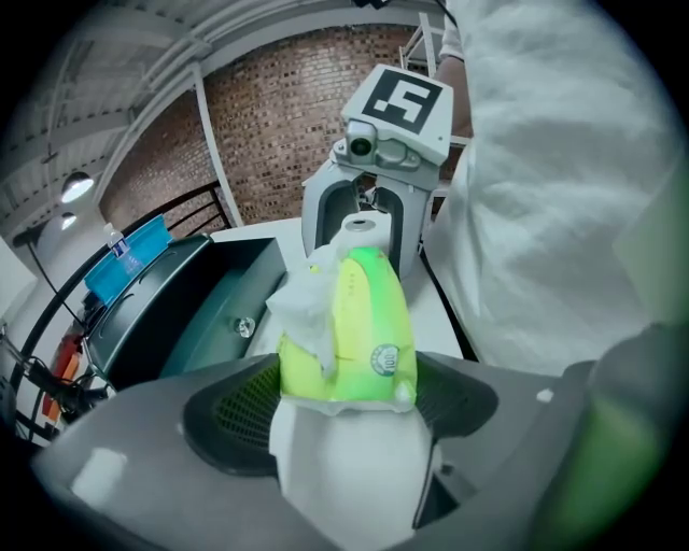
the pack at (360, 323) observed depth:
8 cm
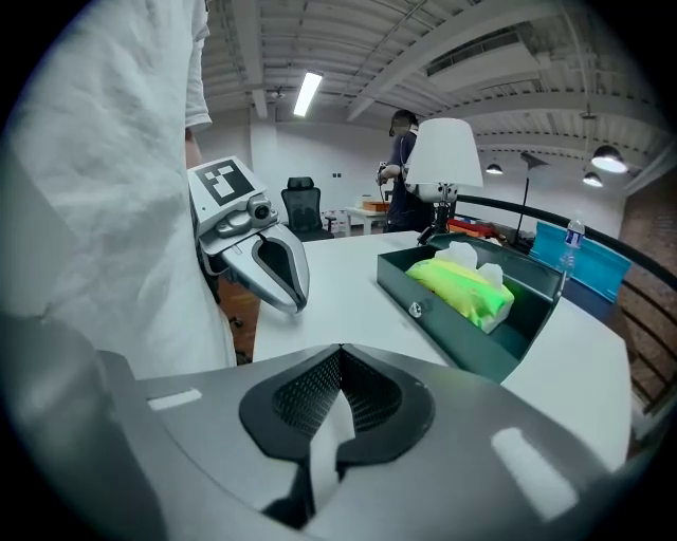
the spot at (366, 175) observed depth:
391 cm
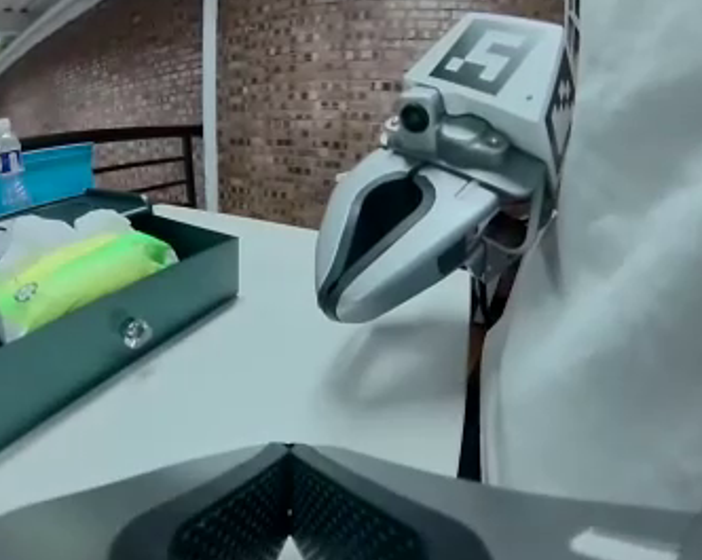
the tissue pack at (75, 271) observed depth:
15 cm
